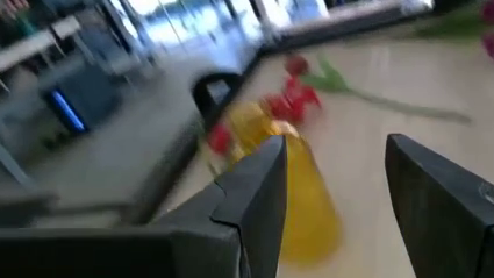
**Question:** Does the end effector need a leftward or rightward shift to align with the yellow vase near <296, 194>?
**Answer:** Left.

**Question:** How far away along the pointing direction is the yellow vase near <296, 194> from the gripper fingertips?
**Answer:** 5.3 in.

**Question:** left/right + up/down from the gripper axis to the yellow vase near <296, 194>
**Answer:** 0.5 in left; 4.4 in down.

